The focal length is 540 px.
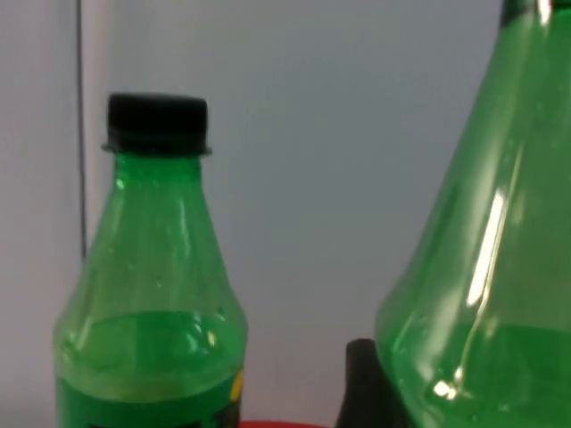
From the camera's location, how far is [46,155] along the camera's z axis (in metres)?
0.327

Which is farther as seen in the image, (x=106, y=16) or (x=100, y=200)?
(x=100, y=200)

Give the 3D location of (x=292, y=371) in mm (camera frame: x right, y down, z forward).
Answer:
(5, 89, 343)

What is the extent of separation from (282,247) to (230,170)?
2.13 inches

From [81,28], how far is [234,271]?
0.528ft

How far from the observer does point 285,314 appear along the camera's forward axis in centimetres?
33.2

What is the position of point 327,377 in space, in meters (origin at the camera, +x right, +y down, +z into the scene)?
(0.027, 0.092, 0.340)

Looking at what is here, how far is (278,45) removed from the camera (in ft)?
0.945

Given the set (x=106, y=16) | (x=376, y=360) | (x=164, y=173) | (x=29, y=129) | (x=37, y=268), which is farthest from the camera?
(x=37, y=268)

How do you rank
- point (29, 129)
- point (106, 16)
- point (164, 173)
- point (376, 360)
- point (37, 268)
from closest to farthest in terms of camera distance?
point (376, 360)
point (164, 173)
point (106, 16)
point (29, 129)
point (37, 268)

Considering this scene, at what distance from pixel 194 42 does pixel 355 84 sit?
0.294 feet

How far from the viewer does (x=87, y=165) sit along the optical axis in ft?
1.063

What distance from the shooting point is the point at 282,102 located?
0.972 ft

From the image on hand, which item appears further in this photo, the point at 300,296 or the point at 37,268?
the point at 37,268

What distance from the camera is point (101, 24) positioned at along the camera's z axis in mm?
300

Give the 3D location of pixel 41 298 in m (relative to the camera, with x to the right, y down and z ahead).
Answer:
(-0.158, 0.045, 0.356)

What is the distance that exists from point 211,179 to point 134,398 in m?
0.178

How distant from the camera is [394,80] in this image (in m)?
0.284

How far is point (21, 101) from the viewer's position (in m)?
0.319

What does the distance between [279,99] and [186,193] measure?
0.076 m

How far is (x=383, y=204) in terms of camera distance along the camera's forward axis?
0.994 feet

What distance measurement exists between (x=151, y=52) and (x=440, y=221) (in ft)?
0.598

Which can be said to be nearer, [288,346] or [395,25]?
[395,25]
